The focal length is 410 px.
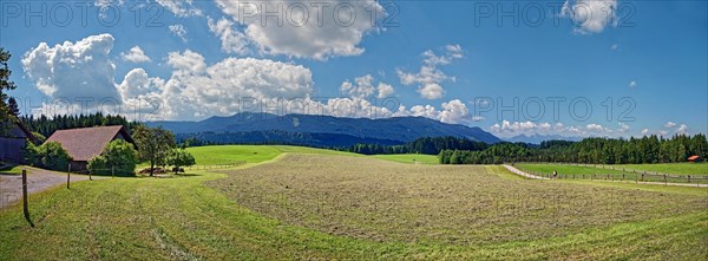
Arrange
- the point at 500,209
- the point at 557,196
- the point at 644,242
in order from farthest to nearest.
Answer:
the point at 557,196
the point at 500,209
the point at 644,242

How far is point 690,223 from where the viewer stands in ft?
83.8

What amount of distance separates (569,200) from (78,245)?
40.6m

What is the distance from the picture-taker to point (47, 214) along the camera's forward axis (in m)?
23.1

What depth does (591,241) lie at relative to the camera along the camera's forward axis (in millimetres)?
22250

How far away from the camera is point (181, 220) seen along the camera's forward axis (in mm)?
24703

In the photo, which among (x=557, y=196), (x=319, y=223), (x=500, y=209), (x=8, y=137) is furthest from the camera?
(x=8, y=137)

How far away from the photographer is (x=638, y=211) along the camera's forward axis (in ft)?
104

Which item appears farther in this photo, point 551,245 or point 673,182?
point 673,182

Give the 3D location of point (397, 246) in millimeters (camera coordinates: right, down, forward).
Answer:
(2258, 6063, 21469)

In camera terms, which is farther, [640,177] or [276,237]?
[640,177]

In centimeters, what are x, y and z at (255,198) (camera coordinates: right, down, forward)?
(-874, 607, 3631)

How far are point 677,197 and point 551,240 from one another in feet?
92.1

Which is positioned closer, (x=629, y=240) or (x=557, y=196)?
(x=629, y=240)

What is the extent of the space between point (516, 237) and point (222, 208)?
1982cm

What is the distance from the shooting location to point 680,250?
19.5 m

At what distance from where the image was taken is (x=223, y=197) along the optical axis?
3541 centimetres

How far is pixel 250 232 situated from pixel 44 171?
128 feet

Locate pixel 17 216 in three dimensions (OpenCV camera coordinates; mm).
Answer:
(-17778, 4546, 21609)

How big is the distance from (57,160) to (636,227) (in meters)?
69.8

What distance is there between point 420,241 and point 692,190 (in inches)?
1817

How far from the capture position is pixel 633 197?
4178cm

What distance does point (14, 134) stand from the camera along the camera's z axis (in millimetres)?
62844
